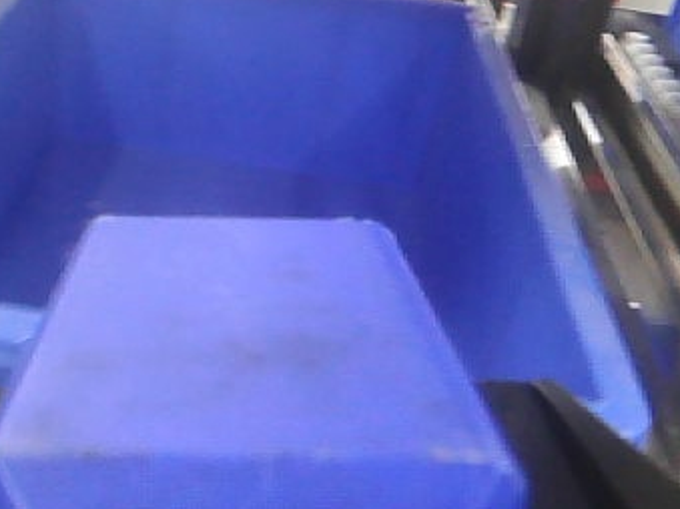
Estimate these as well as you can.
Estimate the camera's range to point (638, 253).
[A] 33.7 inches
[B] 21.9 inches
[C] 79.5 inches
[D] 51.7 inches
[A]
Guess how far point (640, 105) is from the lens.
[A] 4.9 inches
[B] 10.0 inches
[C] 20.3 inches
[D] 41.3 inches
[D]
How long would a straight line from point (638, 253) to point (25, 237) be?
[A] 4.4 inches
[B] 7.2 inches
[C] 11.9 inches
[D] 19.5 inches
[D]
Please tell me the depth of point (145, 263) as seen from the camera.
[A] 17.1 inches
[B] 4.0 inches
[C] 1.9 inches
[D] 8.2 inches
[B]
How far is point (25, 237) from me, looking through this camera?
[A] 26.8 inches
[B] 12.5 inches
[A]
